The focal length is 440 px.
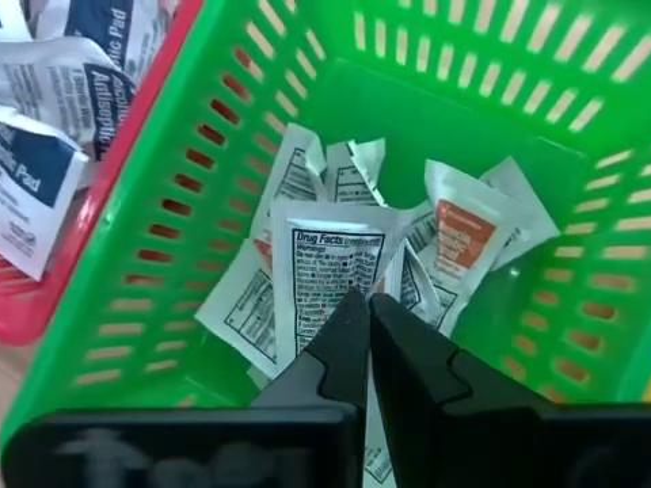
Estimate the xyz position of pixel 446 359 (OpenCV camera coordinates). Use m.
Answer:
(0.019, 0.019, 0.070)

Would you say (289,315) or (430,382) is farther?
(289,315)

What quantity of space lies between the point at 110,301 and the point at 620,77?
135 mm

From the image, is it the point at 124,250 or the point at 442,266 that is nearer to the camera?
the point at 124,250

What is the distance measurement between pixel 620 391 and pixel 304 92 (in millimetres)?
117

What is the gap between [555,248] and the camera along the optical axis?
0.427 ft

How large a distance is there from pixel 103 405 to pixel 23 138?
7.5cm

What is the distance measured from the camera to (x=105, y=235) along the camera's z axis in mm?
100

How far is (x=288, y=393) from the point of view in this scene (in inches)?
2.40

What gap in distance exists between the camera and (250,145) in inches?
5.18

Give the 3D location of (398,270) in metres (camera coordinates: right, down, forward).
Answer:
(0.020, 0.007, 0.124)

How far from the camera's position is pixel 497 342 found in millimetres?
135

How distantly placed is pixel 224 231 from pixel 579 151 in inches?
4.40

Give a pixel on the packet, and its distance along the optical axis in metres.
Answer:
(335, 265), 0.123 metres

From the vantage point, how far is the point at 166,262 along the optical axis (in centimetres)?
12.1

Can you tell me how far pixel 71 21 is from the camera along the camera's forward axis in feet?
0.425

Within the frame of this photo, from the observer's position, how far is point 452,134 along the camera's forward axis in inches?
5.61

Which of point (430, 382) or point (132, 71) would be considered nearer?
point (430, 382)
